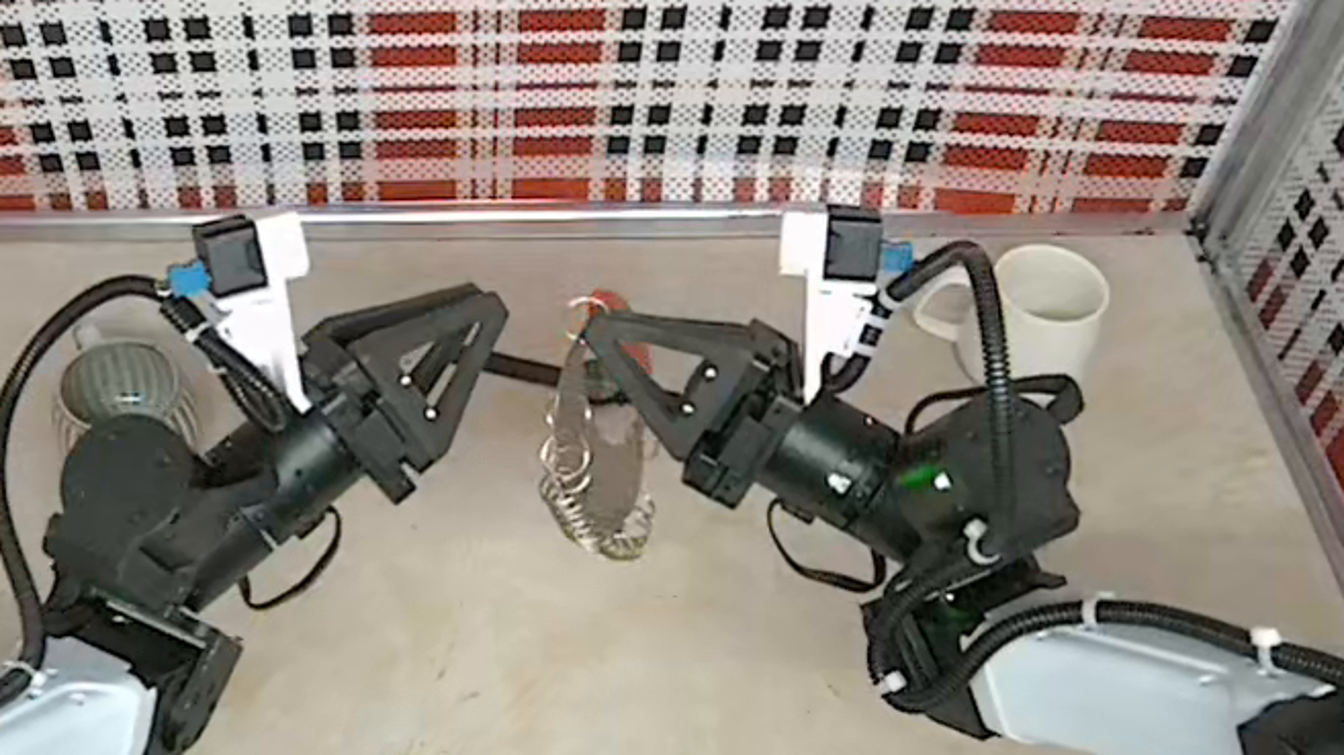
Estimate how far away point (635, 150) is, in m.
1.27
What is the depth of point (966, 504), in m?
0.65
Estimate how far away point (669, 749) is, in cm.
95.0
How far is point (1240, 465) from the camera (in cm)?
107.7
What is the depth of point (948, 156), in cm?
126.3
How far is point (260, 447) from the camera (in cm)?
69.3
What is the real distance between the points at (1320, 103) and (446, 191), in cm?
68.4
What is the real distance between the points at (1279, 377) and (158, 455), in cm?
96.6
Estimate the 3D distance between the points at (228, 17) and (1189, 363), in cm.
78.4
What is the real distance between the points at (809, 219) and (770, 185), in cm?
60.2
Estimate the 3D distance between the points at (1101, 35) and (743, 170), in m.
0.30
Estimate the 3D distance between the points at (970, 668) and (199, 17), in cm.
76.4
